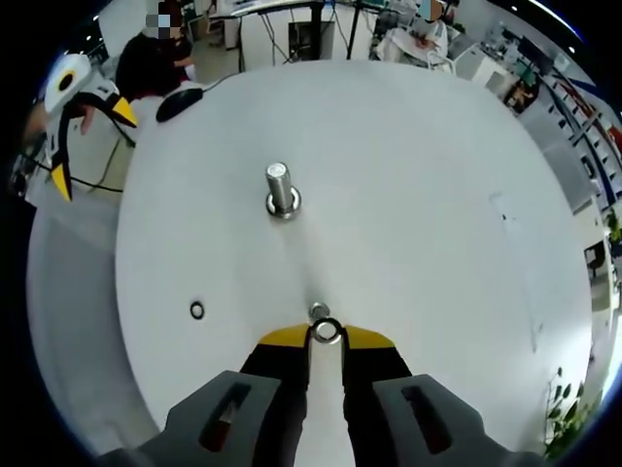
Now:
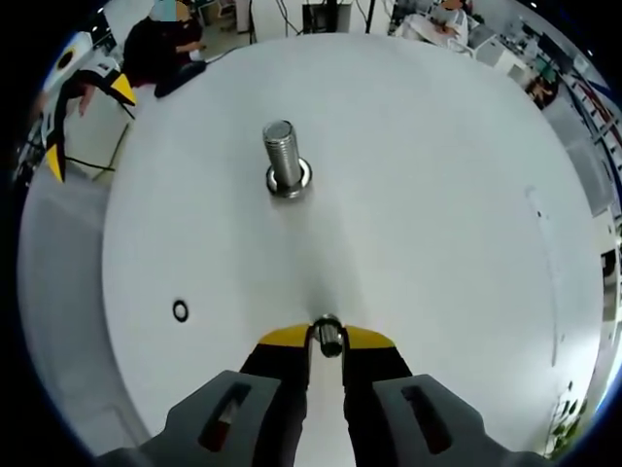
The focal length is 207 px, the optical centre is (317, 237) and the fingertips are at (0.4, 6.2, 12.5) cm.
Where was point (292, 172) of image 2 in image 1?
[286, 198]
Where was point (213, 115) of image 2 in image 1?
[214, 143]
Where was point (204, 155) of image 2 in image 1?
[209, 180]
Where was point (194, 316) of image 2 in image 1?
[209, 315]
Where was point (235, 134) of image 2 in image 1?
[235, 162]
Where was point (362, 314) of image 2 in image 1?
[357, 315]
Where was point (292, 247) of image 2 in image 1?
[288, 257]
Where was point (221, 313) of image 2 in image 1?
[232, 310]
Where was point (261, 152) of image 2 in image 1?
[261, 181]
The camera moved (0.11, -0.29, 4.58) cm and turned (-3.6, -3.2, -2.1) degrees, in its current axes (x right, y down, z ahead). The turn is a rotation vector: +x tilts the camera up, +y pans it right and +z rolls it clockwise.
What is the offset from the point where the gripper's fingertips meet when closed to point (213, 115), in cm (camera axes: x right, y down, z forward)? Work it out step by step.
Match in image 1: (214, 143)
Lens distortion: too large to triangulate
Depth ≈ 20.1 cm
Right of the camera ≈ -13.1 cm
Down from the camera ≈ -15.4 cm
From the fingertips = (right, down, depth) - fingertips = (-13.1, -15.4, 20.1) - (0.4, 6.2, 12.5) = (-13.5, -21.6, 7.6) cm
Would the fingertips close on that exact spot? no
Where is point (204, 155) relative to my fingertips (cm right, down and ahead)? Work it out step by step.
Match in image 1: (209, 180)
Lens distortion: too large to triangulate
Depth ≈ 18.3 cm
Right of the camera ≈ -12.0 cm
Down from the camera ≈ -8.8 cm
From the fingertips = (right, down, depth) - fingertips = (-12.0, -8.8, 18.3) - (0.4, 6.2, 12.5) = (-12.4, -15.0, 5.8) cm
Would the fingertips close on that exact spot? no
